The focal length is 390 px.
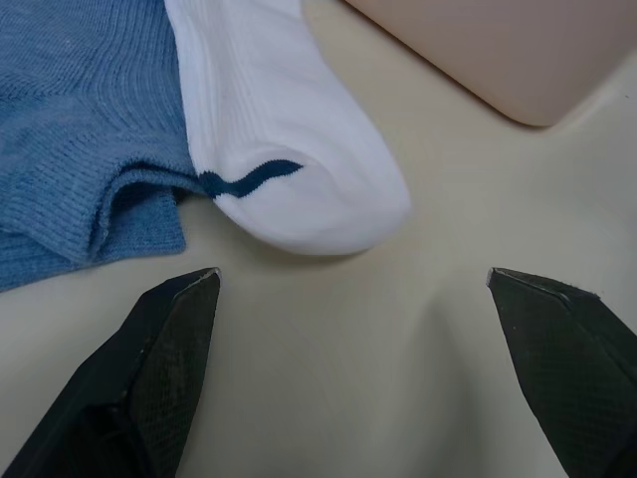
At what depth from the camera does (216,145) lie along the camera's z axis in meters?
0.111

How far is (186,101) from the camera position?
0.115 m

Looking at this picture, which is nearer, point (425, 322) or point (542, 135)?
point (425, 322)

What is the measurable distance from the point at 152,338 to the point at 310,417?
0.170 ft

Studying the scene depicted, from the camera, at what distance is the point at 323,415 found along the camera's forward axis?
0.330 feet

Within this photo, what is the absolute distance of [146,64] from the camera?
150mm

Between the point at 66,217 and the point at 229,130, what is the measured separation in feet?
0.161

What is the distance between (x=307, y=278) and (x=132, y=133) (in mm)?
70

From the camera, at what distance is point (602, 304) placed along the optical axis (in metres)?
0.071

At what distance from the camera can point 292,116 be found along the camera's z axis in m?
0.131

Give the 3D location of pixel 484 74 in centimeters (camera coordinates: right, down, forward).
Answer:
(8.4, -8.3, 19.8)

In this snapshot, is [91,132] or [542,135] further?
[542,135]

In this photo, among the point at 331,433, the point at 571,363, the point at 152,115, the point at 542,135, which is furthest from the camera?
the point at 542,135

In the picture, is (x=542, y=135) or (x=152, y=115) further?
(x=542, y=135)

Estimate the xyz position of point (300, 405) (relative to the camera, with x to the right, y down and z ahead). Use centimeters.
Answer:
(-0.5, 4.3, 10.0)

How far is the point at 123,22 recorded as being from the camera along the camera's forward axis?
162mm

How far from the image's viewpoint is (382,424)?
0.337ft

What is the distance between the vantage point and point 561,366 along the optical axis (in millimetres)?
72

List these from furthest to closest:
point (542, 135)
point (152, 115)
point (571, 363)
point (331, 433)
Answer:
1. point (542, 135)
2. point (152, 115)
3. point (331, 433)
4. point (571, 363)

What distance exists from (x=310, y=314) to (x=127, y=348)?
0.059 meters

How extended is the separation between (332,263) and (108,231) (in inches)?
2.56

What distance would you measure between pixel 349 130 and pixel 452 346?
7.7 cm

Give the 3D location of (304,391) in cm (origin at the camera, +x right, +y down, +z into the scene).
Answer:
(-0.4, 4.0, 10.3)
